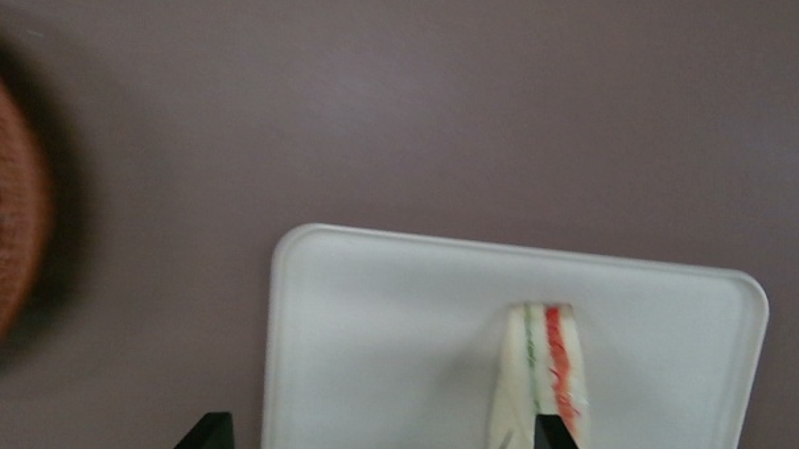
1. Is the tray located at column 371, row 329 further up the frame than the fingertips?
Yes.
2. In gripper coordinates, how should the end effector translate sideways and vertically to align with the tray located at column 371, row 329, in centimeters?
The alignment correction needed for the tray located at column 371, row 329 in the gripper's frame is 2.9 centimeters to the left and 4.3 centimeters down.
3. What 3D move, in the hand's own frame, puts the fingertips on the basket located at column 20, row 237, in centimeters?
The TCP reaches the basket located at column 20, row 237 after a tool-frame translation of 24.9 centimeters to the left, 3.7 centimeters up and 17.6 centimeters forward.
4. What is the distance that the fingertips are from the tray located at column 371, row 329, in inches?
The gap is 9.3 inches.
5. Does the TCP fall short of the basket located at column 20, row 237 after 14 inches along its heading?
No.
